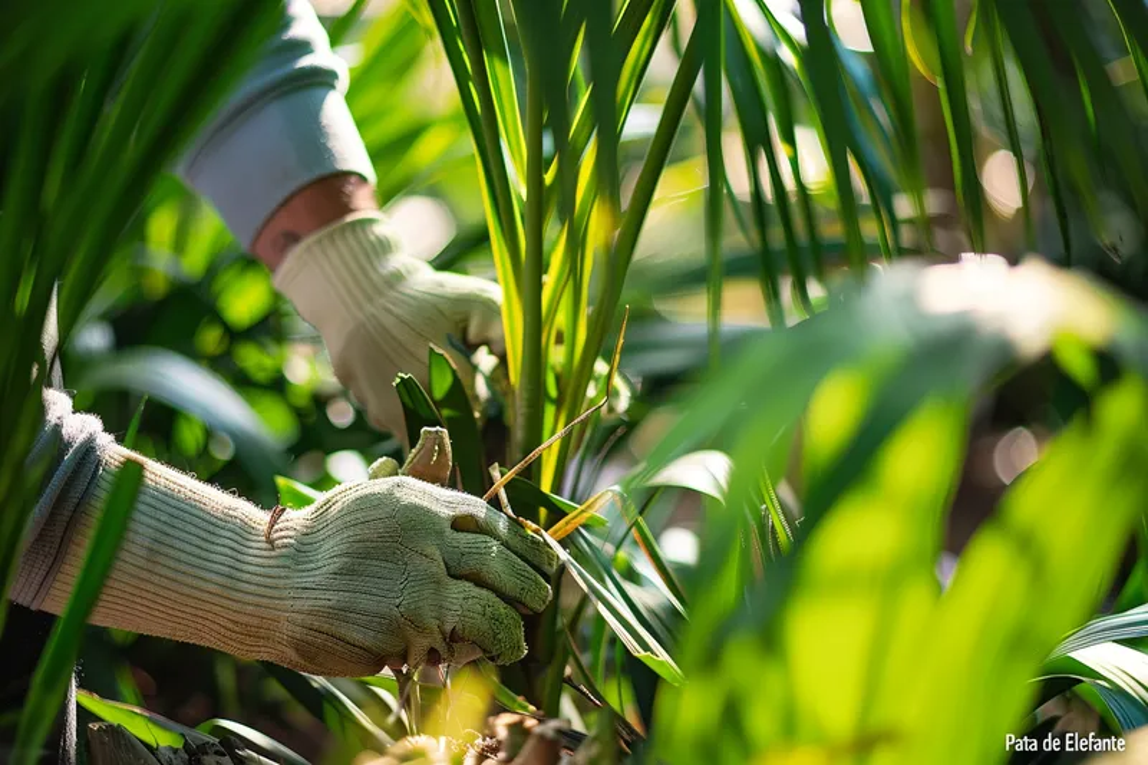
Input: How wide is the white knit glove near (x=314, y=574) where the fingers would close on it? Report lengths in m.
Output: 0.083
Input: Determine the length of the white knit glove near (x=314, y=574). Report lengths in m.
Output: 0.241
Input: which is nearer, the plant stem near (x=531, y=282) or the long-sleeve shirt cuff near (x=277, y=157)
Output: plant stem
Input: How far back from the lens is the white knit glove near (x=314, y=574)? Report lengths in m.
Output: 0.827
Input: What's the range from the camera to the light gray sleeve near (x=59, y=490)? Report lengths in m.
Output: 0.798
